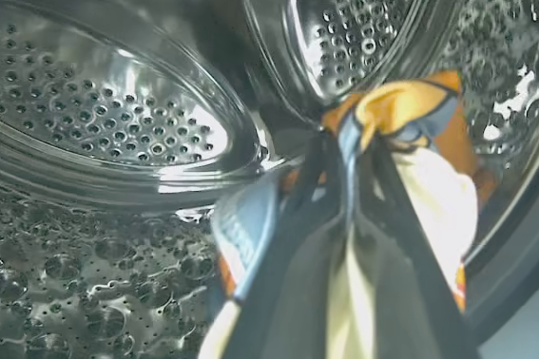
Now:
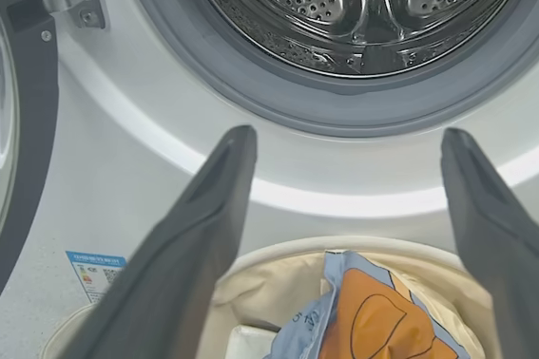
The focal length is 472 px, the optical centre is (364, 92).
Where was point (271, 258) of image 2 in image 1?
out of view
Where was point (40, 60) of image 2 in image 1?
out of view
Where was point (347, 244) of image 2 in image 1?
out of view
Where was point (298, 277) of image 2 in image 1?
out of view
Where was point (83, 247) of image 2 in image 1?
out of view
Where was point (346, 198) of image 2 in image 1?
out of view
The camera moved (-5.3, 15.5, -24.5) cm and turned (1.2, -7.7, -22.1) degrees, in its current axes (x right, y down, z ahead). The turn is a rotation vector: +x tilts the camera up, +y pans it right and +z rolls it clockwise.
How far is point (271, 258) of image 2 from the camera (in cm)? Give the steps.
Same point in image 1: out of view, so can't triangulate
Estimated depth ≈ 44.9 cm
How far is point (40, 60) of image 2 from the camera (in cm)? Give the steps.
Same point in image 1: out of view, so can't triangulate
Estimated depth ≈ 32.3 cm
